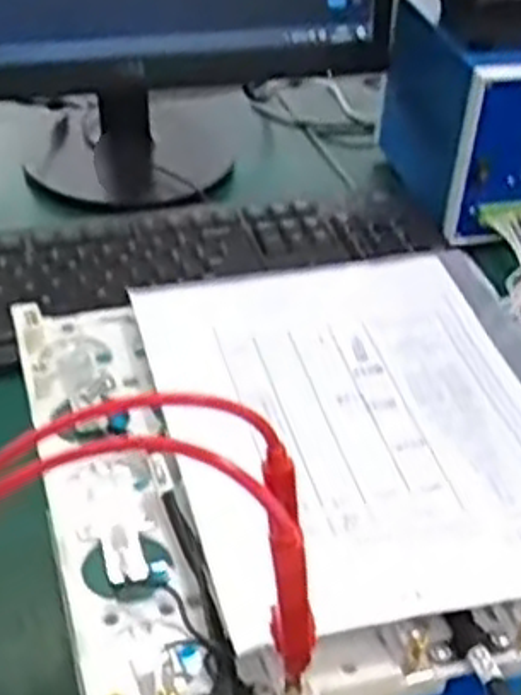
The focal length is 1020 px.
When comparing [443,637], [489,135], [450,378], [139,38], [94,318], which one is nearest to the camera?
[443,637]

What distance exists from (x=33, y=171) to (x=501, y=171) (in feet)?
1.275

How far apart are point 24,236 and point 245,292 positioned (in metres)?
0.345

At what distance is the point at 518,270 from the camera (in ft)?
2.529

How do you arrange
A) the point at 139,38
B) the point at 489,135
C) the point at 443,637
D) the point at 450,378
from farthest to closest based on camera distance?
the point at 139,38 → the point at 489,135 → the point at 450,378 → the point at 443,637

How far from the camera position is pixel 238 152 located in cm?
94.0

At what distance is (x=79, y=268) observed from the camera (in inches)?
29.12

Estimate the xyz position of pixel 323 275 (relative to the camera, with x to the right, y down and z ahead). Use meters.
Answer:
(0.030, -0.033, 0.495)

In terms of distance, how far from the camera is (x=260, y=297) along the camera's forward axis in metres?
0.469

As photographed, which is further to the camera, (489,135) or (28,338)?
(489,135)

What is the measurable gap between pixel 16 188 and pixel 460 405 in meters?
0.560

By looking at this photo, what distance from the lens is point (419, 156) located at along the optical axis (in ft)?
2.759

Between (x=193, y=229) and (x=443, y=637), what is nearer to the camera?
(x=443, y=637)

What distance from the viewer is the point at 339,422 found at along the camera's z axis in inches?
15.99

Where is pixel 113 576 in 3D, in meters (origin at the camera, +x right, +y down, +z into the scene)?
(-0.052, 0.081, 0.357)

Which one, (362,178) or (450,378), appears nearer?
(450,378)

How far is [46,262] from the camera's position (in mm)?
744

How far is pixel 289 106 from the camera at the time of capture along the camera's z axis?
0.979 metres

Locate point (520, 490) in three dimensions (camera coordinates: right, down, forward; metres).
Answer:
(0.098, 0.054, 0.379)

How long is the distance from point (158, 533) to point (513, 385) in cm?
16.0

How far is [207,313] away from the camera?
0.457 metres

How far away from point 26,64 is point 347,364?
0.493m

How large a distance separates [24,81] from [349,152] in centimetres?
27.7
